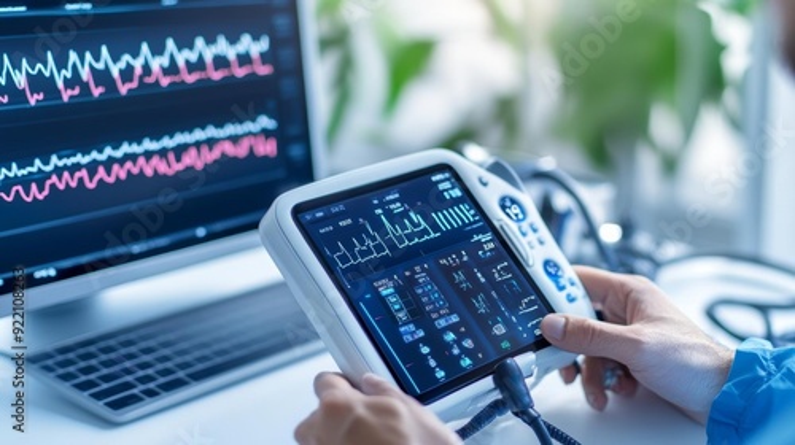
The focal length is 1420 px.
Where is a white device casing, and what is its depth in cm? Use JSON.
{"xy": [345, 321], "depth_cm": 91.4}
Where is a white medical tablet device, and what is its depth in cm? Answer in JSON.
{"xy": [425, 274], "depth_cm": 96.8}
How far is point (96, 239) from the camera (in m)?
1.060
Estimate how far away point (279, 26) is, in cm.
115.8
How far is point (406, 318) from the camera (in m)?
0.938
